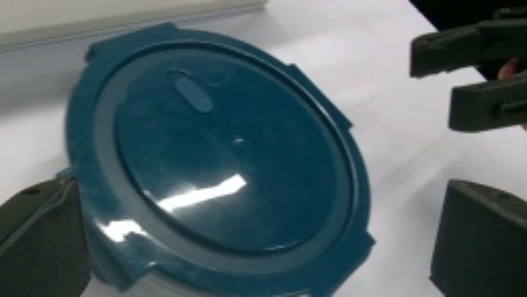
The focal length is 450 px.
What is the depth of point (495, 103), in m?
0.211
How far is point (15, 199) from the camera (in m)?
0.089
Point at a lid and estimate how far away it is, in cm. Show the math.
Pixel: (218, 166)
Opposite edges: (67, 146), (368, 187)
Apparent span = √((368 - 67)² + (187 - 146)²) = 304 px
True span ≈ 14.1 cm
Depth = focal length × true span / apparent span = 450 × 14.1 / 304 = 20.9 cm
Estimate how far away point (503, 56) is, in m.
0.262
